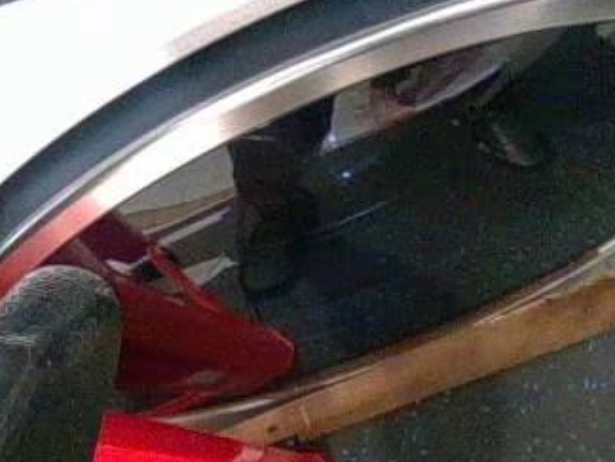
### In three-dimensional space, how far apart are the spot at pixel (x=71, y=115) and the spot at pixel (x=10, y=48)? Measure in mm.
about 31mm

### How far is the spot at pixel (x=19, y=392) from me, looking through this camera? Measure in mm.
about 69mm

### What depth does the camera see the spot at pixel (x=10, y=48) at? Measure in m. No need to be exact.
about 0.18m

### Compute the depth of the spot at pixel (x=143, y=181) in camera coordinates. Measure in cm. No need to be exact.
about 23cm

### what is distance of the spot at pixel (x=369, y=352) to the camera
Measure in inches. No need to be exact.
about 26in

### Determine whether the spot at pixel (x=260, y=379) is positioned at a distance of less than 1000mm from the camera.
yes

